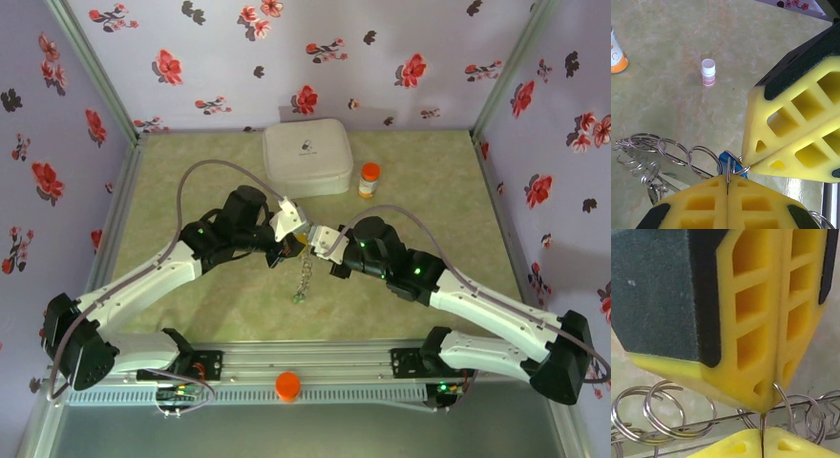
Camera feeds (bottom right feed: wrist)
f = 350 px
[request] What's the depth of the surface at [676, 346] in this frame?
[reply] 76 mm.
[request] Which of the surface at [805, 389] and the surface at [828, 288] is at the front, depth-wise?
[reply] The surface at [828, 288].
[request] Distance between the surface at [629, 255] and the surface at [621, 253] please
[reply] 3 mm.
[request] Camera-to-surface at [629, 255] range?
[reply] 74 mm.
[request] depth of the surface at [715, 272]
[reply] 65 mm.
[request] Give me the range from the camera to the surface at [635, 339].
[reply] 90 mm.
